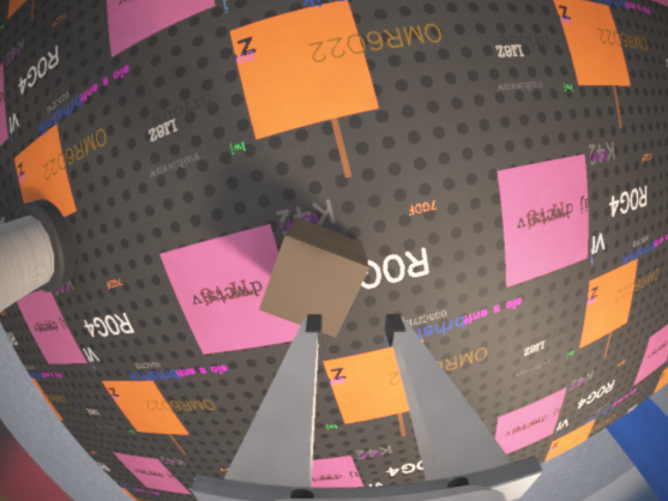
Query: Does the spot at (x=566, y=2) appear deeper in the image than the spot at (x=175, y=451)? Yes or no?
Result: No
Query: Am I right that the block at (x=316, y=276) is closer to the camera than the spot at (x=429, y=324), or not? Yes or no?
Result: Yes
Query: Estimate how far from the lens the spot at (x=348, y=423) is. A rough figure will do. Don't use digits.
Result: Twenty-seven centimetres
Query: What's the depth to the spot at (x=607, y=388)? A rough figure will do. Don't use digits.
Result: Twenty-eight centimetres
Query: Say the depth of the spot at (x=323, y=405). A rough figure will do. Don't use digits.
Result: Twenty-six centimetres
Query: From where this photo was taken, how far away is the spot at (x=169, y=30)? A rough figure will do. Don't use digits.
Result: Seventeen centimetres
